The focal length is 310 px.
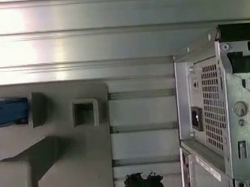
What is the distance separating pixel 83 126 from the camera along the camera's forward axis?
36.9 centimetres

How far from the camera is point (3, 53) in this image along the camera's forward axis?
37.1 cm

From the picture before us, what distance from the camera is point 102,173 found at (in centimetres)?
37.0

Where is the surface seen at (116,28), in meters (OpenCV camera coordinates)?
(-0.010, -0.078, 0.374)

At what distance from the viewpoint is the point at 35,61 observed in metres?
0.372

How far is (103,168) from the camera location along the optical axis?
1.214ft

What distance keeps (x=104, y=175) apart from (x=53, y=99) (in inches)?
4.22

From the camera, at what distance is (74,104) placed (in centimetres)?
33.1

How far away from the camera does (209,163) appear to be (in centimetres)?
25.6

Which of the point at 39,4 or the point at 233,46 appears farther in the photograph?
the point at 39,4

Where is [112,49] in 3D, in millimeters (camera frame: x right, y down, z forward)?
(-15, -53, 374)

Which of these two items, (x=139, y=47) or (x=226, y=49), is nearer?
(x=226, y=49)

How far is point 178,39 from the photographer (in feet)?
1.232

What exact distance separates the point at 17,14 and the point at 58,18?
0.160 ft

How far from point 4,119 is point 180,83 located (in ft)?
0.651

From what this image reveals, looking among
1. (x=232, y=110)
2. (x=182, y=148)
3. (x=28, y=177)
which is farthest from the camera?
(x=182, y=148)

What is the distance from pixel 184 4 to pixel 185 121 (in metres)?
0.141
